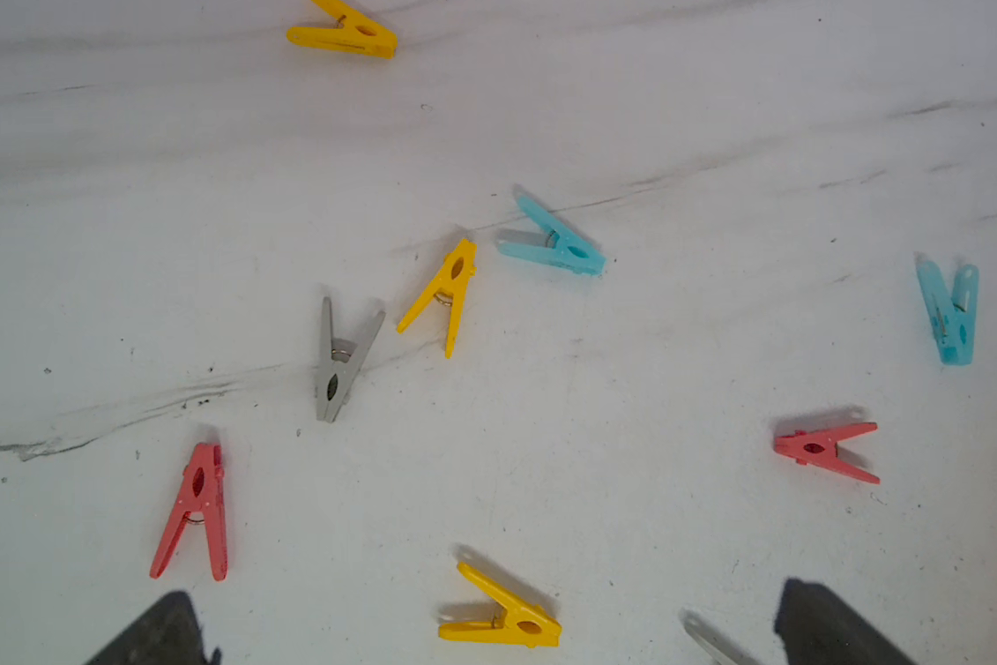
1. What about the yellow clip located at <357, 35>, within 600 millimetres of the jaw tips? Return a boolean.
True
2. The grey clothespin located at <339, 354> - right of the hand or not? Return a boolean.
False
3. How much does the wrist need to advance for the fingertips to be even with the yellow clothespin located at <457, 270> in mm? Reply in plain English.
212 millimetres more.
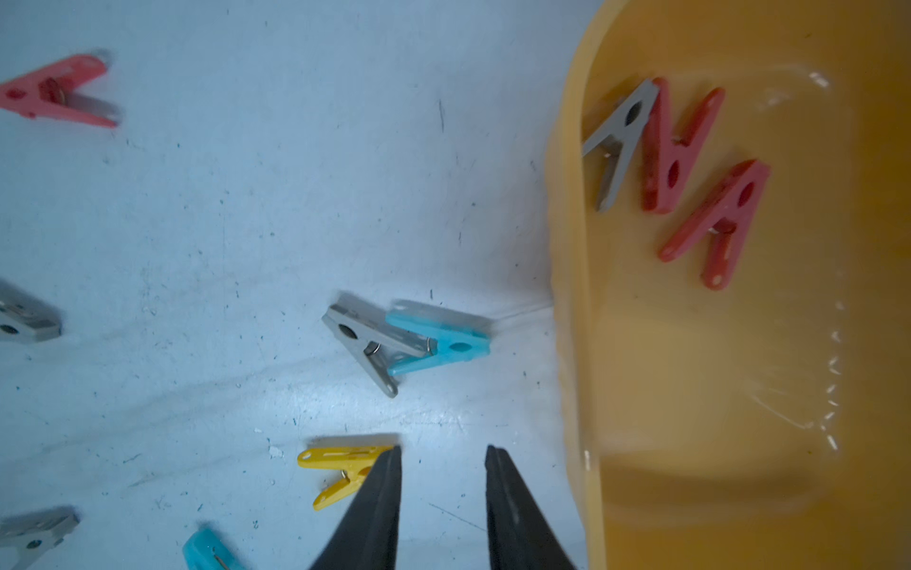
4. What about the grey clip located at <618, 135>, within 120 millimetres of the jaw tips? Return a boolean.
False
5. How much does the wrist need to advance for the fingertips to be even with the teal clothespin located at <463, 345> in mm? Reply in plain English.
78 millimetres more.
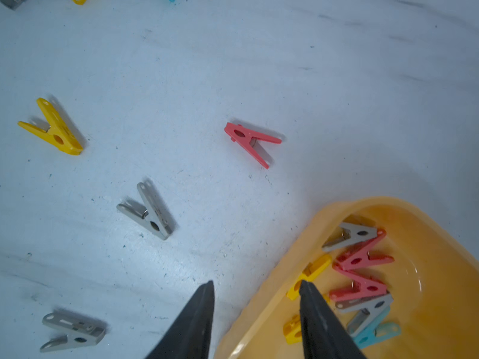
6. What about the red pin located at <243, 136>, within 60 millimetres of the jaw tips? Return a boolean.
False
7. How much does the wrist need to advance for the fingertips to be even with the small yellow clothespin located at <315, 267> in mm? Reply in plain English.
78 millimetres more.
